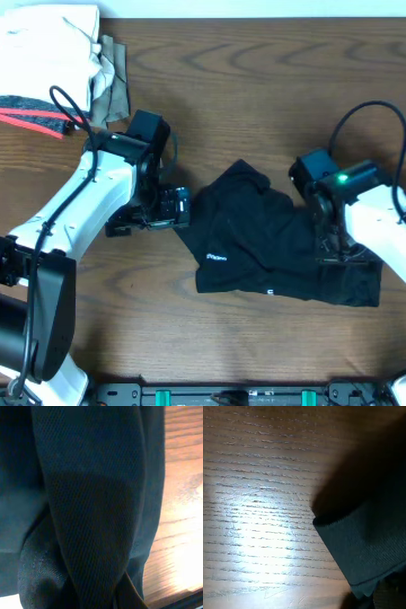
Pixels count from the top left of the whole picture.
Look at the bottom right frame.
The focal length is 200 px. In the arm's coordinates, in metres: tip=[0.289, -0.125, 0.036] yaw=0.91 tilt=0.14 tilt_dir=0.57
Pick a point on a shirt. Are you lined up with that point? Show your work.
Shirt: pixel (392, 518)
Spot straight below the gripper: (270, 535)
Offset right in the picture ~ 0.066 m
Offset up in the picture ~ 0.022 m
Picture right, in the arm's axes = (cos(yaw), sin(yaw)) = (cos(0.91), sin(0.91)) = (0.614, 0.790)
Picture up, in the arm's axes = (-sin(yaw), cos(yaw)) = (-0.790, 0.614)
Move = offset right * picture right + offset up * picture up = 0.066 * (0.614, 0.790) + 0.022 * (-0.790, 0.614) = (0.023, 0.066) m
New position = tip + move = (0.289, -0.125) + (0.023, 0.066) = (0.312, -0.059) m
Distance to move = sqrt(0.023**2 + 0.066**2) = 0.070 m
Lined up (within 0.02 m)? 0.070 >= 0.02, so no
